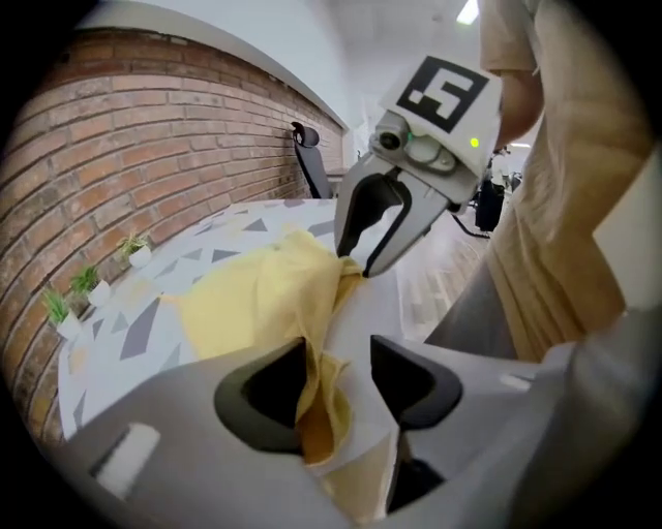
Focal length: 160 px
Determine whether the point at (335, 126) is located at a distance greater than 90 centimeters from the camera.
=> Yes.
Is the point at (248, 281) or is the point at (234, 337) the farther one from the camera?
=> point at (248, 281)
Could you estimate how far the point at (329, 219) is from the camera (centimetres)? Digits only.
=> 36
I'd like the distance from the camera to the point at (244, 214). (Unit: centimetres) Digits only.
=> 45
